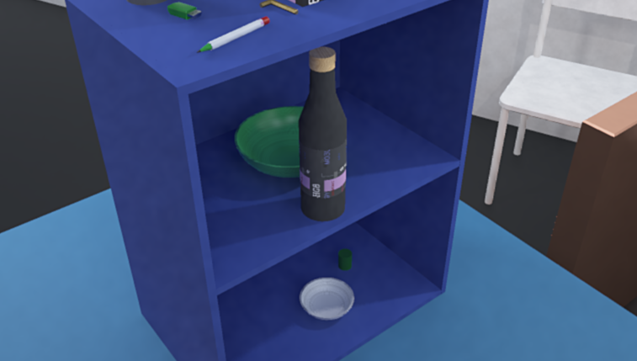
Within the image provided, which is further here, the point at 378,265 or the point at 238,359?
the point at 378,265

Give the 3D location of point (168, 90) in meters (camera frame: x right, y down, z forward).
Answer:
(-0.143, -0.086, 0.643)

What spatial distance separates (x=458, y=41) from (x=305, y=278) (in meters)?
0.50

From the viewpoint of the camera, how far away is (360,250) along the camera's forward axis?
1248 millimetres

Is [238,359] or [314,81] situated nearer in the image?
[314,81]

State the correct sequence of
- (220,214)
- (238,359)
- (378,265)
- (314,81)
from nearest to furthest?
(314,81)
(220,214)
(238,359)
(378,265)

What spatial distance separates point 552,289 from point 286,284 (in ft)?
1.52

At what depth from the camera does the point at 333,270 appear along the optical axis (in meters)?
1.21

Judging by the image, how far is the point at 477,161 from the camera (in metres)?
2.87

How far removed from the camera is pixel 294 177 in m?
0.94

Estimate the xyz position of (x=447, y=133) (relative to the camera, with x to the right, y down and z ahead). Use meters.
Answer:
(0.190, -0.070, 1.000)

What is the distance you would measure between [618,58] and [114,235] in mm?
2186

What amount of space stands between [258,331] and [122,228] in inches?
10.87

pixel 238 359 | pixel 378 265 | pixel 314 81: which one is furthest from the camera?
pixel 378 265

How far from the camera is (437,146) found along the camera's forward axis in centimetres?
102.9

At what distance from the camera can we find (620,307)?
1149 mm

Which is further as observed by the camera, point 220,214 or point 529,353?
point 529,353

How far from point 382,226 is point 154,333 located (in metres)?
0.44

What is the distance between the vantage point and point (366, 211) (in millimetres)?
913

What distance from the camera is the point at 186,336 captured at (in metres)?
0.95

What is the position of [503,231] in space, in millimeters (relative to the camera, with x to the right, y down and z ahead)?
(356, 99, 1303)

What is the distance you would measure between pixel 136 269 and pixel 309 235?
328 mm

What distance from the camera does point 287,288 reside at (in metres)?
1.17
